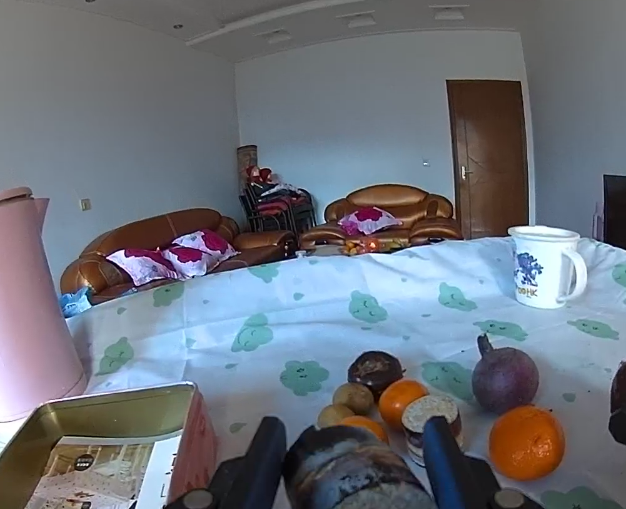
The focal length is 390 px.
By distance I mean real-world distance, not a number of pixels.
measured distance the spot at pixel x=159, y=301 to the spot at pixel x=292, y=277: 17.7 cm
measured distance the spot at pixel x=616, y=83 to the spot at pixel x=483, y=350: 285.9 cm
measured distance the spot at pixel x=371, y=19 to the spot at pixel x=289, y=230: 255.1 cm
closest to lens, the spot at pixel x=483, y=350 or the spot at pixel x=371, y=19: the spot at pixel x=483, y=350
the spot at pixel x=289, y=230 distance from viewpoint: 415.1 cm
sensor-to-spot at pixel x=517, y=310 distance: 42.2 cm
